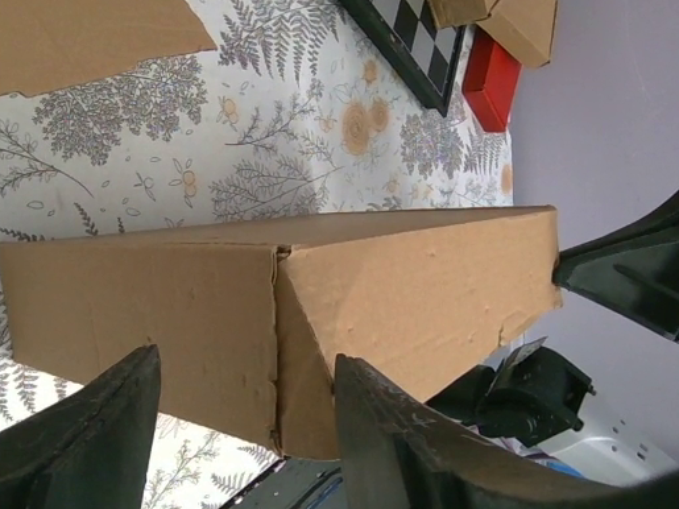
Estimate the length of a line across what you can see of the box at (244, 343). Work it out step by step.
Physical size ≈ 26.2 cm
Edges: (26, 364), (535, 317)
Size in pixels = sqrt((535 - 26)^2 + (364 - 317)^2) = 511 px
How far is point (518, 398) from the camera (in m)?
0.52
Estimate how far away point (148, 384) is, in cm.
12.7
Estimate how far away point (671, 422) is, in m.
0.78
